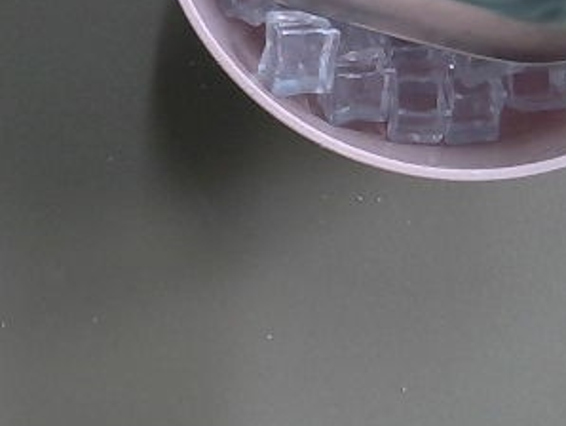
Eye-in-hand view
For this image, is the spot at (194, 379) less than 30 in away from the camera? Answer in JSON. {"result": true}
Check whether the distance from the camera to the spot at (342, 221) exceeds 20 in. Answer in JSON. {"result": false}
Figure out whether the spot at (295, 4) or the spot at (261, 225) is nearer the camera. Answer in JSON. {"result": "spot at (295, 4)"}
The spot at (342, 221) is how far from the spot at (266, 250) in inches? Answer in JSON. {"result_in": 1.3}
